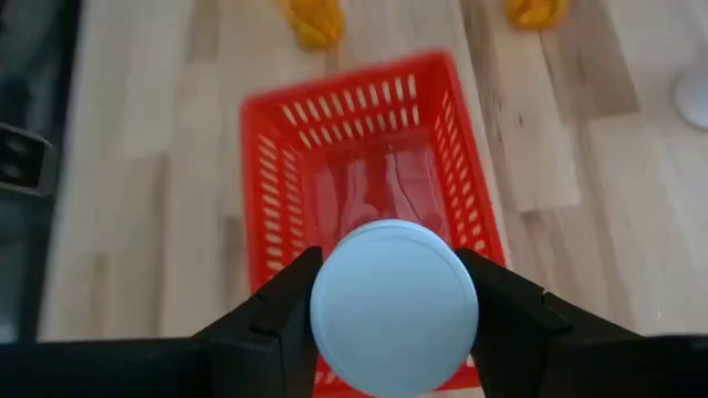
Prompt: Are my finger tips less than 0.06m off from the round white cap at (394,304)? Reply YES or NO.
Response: YES.

